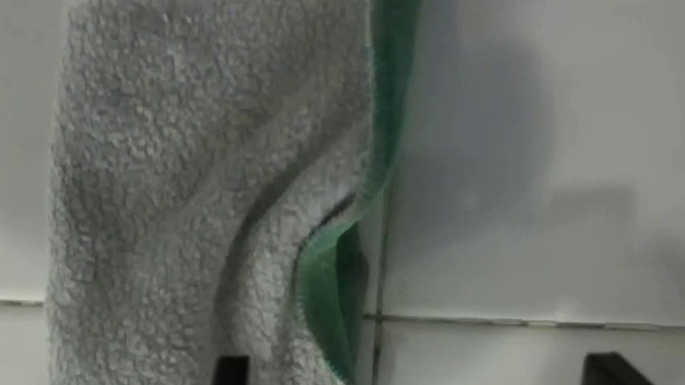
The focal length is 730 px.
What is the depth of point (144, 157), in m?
0.20
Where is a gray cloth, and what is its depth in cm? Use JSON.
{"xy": [213, 144], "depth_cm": 20.0}
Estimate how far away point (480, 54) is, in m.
0.21
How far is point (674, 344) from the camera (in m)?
0.23
